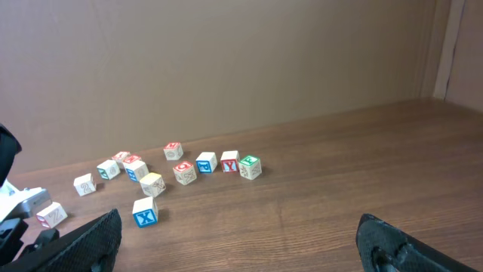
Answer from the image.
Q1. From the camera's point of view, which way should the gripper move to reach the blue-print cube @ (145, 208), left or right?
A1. left

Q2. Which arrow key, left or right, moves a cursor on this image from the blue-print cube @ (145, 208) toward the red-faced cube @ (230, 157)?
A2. right

